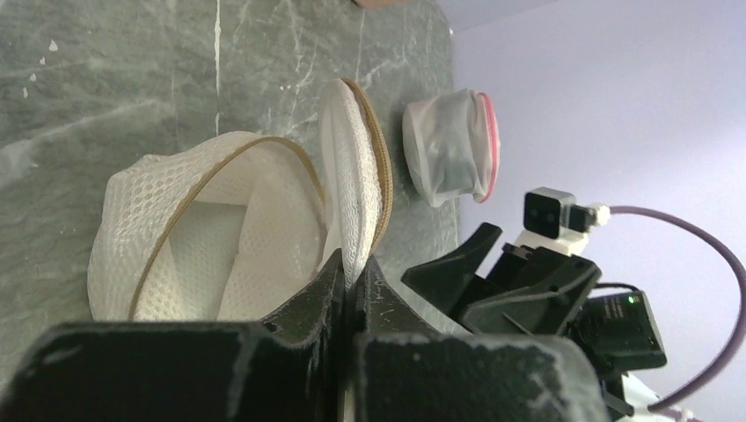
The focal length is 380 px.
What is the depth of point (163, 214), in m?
0.181
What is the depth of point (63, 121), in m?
0.196
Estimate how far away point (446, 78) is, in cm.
78.4
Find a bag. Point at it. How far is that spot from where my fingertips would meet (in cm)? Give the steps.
Where the fingertips would meet: at (356, 258), depth ≈ 14.9 cm
Bag: at (449, 127), depth ≈ 48.7 cm
Forward = object depth - fingertip depth = 48.7 - 14.9 = 33.8 cm
Right of the fingertips ≈ 10.5 cm
Down from the fingertips ≈ -12.8 cm
Straight-line distance = √(forward² + right² + down²) = √(33.8² + 10.5² + (-12.8)²) = 37.6 cm
